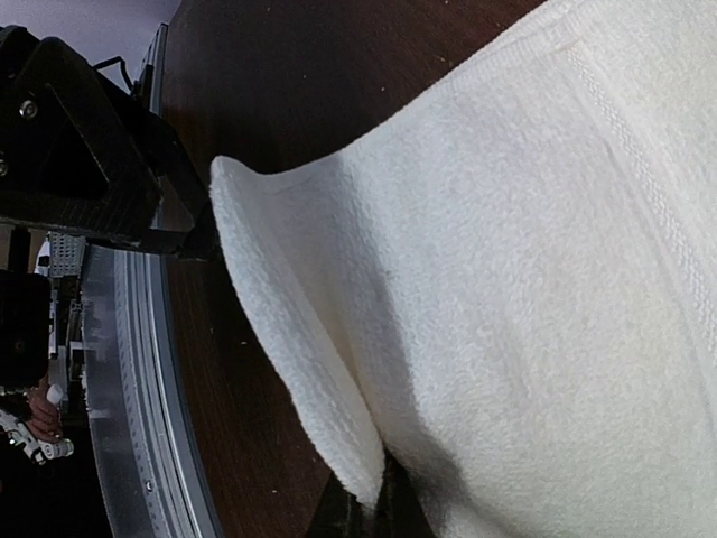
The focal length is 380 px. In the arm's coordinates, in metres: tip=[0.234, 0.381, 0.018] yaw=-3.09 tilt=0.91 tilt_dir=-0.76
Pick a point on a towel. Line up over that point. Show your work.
Towel: pixel (476, 290)
Where the gripper would land: (389, 462)
Offset right in the image ≈ 0.029 m
Offset up in the image ≈ 0.047 m
Image right, in the arm's axes = (cos(yaw), sin(yaw)) = (cos(-3.09), sin(-3.09)) = (-0.999, -0.052)
Image up, in the arm's axes = (-sin(yaw), cos(yaw)) = (0.052, -0.999)
Move = offset right * image right + offset up * image up = 0.029 * (-0.999, -0.052) + 0.047 * (0.052, -0.999) = (-0.027, -0.048) m
New position = tip + move = (0.234, 0.381) + (-0.027, -0.048) = (0.207, 0.333) m
Length of the move = sqrt((-0.027)^2 + (-0.048)^2) = 0.055 m
Lined up before the move (within 0.02 m)? 0.055 >= 0.02, so no
